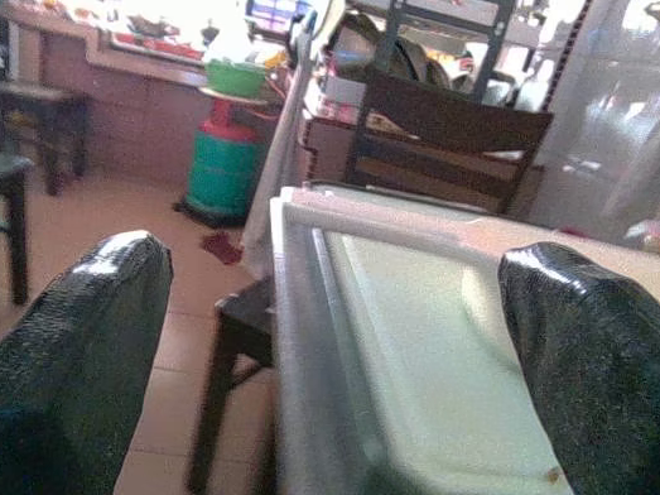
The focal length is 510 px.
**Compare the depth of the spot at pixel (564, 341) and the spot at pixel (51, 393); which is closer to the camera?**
Between the spot at pixel (564, 341) and the spot at pixel (51, 393), the lens is nearest to the spot at pixel (51, 393).

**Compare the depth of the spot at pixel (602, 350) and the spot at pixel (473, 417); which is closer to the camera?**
Between the spot at pixel (602, 350) and the spot at pixel (473, 417), the lens is nearest to the spot at pixel (602, 350).

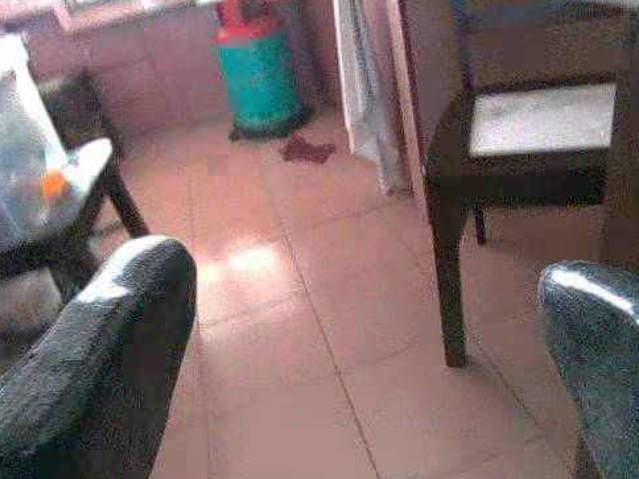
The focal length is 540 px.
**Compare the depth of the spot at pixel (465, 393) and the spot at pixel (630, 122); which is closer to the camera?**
Between the spot at pixel (465, 393) and the spot at pixel (630, 122), the lens is nearest to the spot at pixel (630, 122).

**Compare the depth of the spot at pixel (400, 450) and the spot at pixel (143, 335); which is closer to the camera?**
Between the spot at pixel (400, 450) and the spot at pixel (143, 335), the lens is nearest to the spot at pixel (143, 335).

